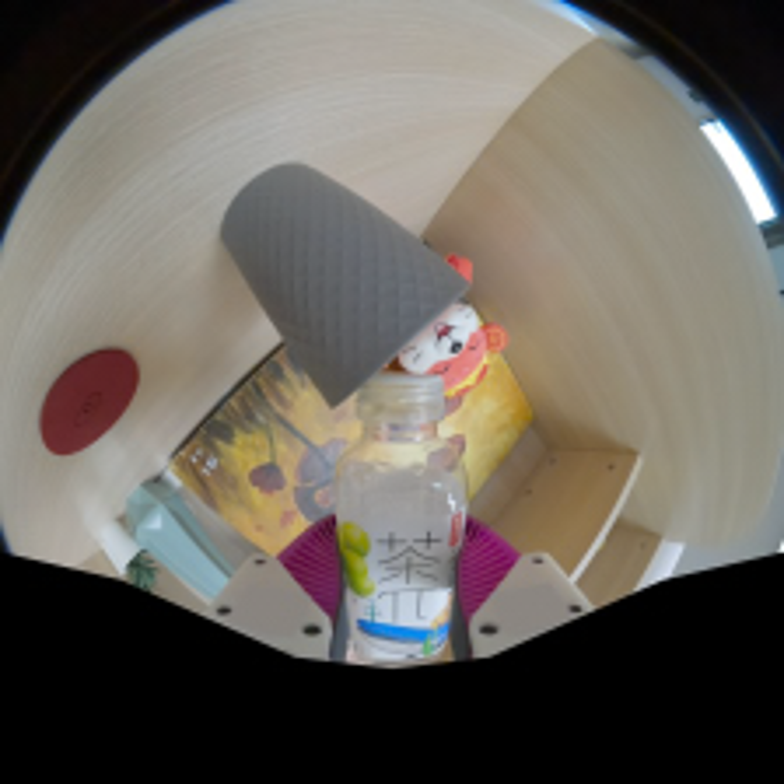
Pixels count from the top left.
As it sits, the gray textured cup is 10.1 centimetres tall.
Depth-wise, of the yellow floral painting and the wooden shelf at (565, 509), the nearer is the yellow floral painting.
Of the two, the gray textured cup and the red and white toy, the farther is the red and white toy.
